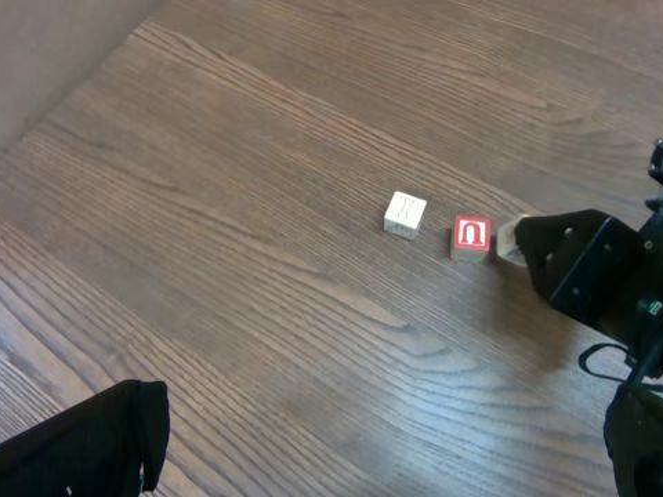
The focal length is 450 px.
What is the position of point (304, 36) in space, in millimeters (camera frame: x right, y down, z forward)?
(-30, -245, 522)

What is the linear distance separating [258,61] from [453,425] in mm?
429

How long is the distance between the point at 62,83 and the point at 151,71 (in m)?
0.095

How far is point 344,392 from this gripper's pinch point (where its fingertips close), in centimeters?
29.2

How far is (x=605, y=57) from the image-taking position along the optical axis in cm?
46.8

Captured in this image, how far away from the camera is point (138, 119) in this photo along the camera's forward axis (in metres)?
0.502

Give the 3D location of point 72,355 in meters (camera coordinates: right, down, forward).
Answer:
(-0.226, 0.094, 0.413)

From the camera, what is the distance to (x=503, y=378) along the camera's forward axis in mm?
362

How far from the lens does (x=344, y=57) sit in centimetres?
50.5

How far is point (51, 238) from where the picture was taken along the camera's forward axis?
45.9 cm

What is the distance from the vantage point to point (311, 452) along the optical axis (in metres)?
0.360

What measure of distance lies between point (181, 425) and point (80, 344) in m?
0.121

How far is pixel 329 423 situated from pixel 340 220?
0.182 m

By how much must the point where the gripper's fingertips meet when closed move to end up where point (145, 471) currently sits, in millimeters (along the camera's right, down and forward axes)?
(-46, 12, 1)

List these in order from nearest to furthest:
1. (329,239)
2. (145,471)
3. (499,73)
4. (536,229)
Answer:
1. (145,471)
2. (536,229)
3. (329,239)
4. (499,73)

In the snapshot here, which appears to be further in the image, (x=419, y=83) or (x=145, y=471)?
(x=419, y=83)

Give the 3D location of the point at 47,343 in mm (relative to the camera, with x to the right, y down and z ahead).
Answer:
(-251, 84, 420)

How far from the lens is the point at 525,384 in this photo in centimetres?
35.8

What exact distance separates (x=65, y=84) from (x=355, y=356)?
44.0cm

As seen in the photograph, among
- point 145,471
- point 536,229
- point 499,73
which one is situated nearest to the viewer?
point 145,471

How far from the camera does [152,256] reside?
1.442 feet

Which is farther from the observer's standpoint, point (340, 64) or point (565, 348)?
point (340, 64)

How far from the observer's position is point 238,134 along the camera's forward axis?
0.481 metres

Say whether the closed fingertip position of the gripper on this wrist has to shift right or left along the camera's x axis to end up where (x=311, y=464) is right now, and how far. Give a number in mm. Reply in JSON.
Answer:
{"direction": "left", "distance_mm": 23}

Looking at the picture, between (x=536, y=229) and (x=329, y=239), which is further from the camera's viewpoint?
(x=329, y=239)

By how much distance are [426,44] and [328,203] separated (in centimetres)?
22.6

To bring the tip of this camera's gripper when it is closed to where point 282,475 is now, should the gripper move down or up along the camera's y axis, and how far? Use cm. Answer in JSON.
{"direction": "down", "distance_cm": 14.5}
